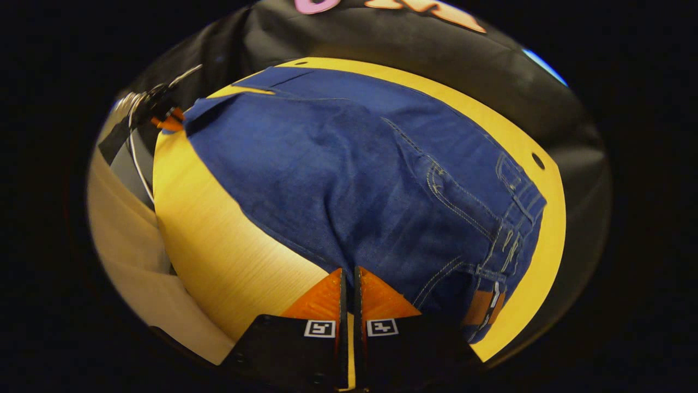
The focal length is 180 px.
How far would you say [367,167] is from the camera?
0.605 ft

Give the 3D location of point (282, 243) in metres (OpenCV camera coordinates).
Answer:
(-0.063, 0.046, 0.151)

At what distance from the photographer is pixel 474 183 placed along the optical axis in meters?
0.177

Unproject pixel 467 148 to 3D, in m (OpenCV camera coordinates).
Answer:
(0.175, -0.089, 0.207)

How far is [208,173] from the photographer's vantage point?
19.0cm

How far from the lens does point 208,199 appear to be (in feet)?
0.564

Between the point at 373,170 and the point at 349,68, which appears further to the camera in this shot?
the point at 349,68

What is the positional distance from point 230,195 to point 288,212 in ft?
0.275

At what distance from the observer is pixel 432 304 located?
0.386 ft

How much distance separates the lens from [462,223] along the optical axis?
153mm

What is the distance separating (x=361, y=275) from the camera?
0.123m

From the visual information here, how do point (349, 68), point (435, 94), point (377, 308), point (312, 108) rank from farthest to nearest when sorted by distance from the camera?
point (349, 68)
point (435, 94)
point (312, 108)
point (377, 308)

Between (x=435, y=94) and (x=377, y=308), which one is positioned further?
(x=435, y=94)

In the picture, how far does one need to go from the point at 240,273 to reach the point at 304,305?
101 mm

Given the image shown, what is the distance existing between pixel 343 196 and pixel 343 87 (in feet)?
0.880

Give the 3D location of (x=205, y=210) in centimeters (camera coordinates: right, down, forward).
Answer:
(-18.2, 1.5, 16.5)

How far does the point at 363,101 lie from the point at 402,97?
3.12 inches

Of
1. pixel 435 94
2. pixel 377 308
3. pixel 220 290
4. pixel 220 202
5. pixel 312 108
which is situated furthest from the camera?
pixel 435 94

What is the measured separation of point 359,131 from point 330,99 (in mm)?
107

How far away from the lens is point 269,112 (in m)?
0.237

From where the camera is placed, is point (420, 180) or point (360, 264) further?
point (420, 180)

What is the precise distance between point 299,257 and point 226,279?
0.303ft

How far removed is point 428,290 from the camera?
4.93 inches
